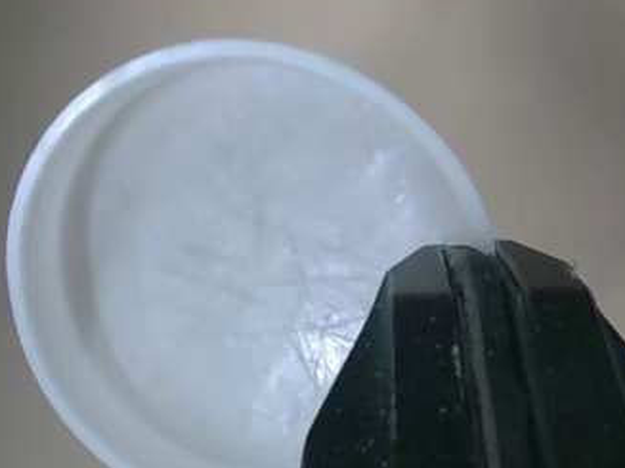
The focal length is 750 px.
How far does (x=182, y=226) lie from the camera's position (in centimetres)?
11.2

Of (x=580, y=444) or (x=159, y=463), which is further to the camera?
(x=159, y=463)

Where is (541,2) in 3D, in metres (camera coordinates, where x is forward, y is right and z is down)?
(0.130, 0.042, -0.042)

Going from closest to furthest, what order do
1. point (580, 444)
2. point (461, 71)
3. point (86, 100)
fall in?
point (580, 444), point (86, 100), point (461, 71)

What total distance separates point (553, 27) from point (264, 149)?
6.1 centimetres

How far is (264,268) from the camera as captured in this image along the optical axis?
11.3 centimetres

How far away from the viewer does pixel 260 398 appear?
0.366 feet

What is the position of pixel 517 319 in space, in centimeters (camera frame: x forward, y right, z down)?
(7.0, 2.0, 0.8)

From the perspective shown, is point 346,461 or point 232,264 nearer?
point 346,461

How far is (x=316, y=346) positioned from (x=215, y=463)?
0.071ft

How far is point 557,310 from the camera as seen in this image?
0.230 ft

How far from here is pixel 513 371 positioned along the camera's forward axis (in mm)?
65

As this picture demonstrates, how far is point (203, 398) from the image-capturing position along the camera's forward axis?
0.112 metres

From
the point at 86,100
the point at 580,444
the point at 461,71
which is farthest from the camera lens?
the point at 461,71

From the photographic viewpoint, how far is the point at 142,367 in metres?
0.113

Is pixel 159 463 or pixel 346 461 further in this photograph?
pixel 159 463

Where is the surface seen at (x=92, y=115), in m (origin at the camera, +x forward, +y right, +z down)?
(0.104, -0.029, -0.016)

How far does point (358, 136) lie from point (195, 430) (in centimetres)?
4.8

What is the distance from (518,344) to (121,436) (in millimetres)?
64

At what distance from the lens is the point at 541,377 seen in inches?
2.49

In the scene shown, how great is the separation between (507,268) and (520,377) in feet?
0.072

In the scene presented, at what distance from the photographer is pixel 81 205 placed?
0.109m
